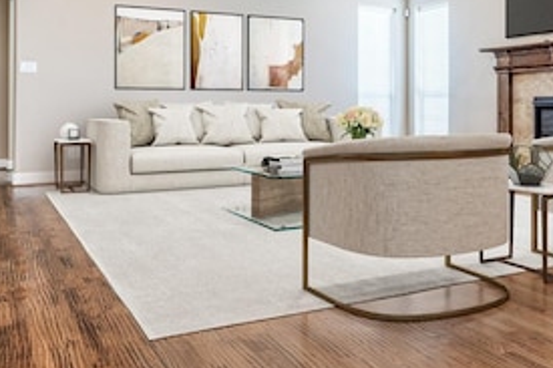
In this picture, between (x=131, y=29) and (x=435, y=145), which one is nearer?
(x=435, y=145)

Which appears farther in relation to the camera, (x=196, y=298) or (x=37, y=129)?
(x=37, y=129)

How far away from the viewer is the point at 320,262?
3220mm

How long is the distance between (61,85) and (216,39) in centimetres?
187

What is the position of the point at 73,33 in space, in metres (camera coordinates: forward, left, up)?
(6.52, 2.23, 1.67)

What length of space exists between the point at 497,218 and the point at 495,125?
16.4 feet

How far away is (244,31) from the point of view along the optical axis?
738cm

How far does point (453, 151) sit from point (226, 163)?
3.85m

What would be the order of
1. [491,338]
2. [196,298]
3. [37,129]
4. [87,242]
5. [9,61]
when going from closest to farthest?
1. [491,338]
2. [196,298]
3. [87,242]
4. [37,129]
5. [9,61]

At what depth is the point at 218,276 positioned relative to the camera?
301 centimetres

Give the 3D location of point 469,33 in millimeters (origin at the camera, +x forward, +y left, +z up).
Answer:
(7432, -2467, 1933)

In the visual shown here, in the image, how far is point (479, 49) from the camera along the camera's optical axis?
7225 millimetres

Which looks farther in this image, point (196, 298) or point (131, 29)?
point (131, 29)

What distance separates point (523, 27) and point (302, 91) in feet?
9.28

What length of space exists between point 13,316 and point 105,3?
4.95m

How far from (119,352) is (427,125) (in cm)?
696

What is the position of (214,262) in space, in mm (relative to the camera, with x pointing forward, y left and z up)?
(3274, 323, -392)

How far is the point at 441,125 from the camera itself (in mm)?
8106

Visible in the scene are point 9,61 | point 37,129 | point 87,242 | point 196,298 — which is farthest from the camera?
point 9,61

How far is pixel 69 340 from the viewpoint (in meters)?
2.24

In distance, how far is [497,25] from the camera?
701cm

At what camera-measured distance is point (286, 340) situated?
223cm

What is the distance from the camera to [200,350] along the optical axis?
84.5 inches
